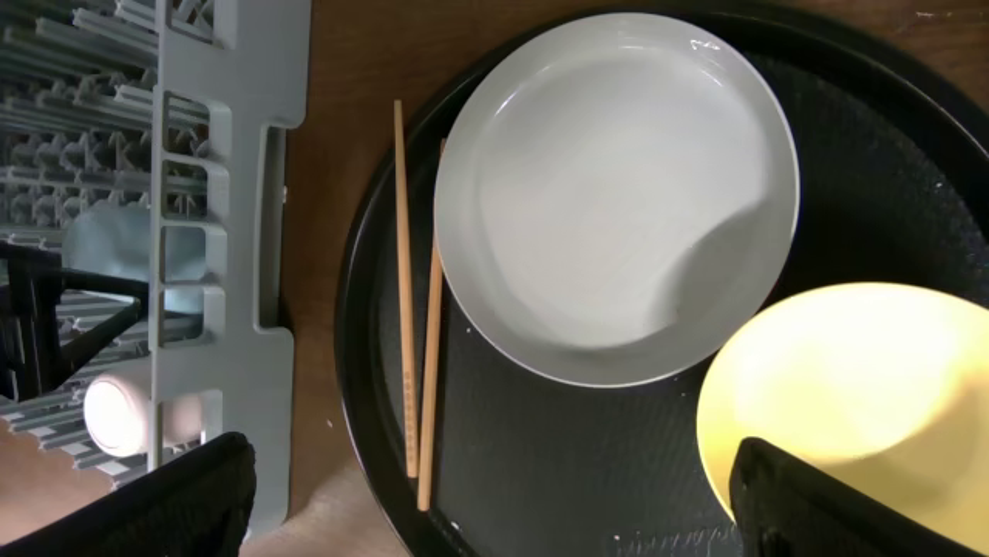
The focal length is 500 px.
### how far from the plate at 620,178 are the gripper tips right now
Measure in inches.
approx. 8.1 in

### Are my fingertips within 5 in of the small yellow bowl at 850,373?
no

